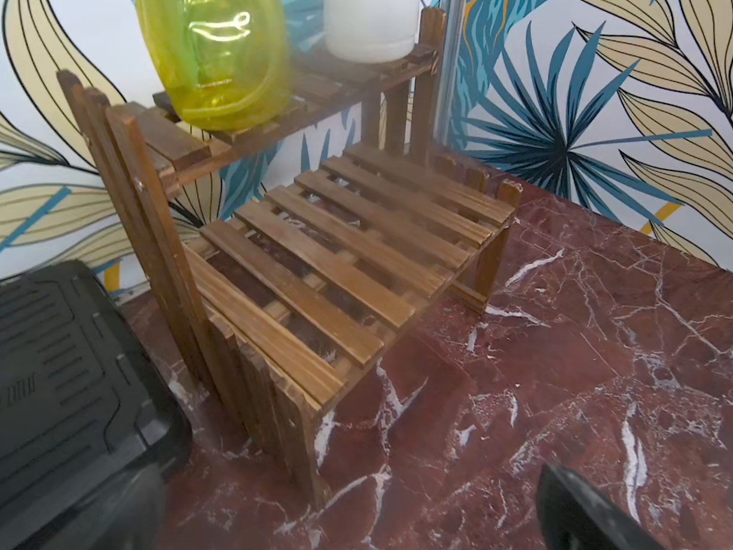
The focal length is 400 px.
- What is the current distance between the fingertips and the yellow bottle?
[A] 221 mm
[B] 110 mm
- A
